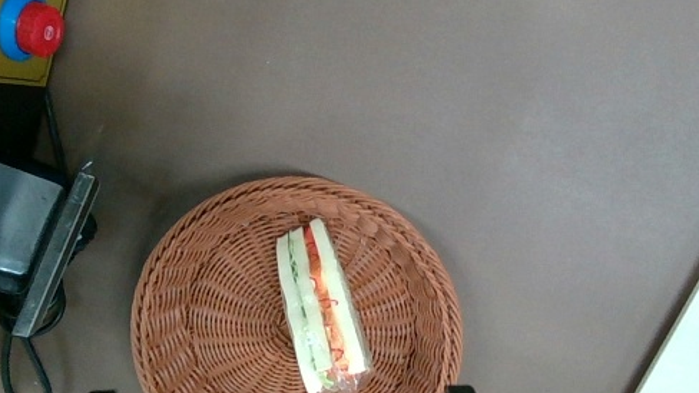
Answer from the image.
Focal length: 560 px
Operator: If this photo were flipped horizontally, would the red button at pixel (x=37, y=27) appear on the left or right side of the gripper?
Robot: right
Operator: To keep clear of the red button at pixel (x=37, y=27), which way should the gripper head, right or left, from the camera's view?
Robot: right
